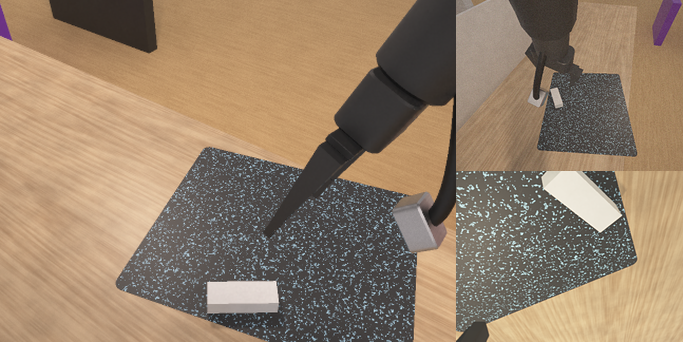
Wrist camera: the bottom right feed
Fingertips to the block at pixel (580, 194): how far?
around 0.136 meters
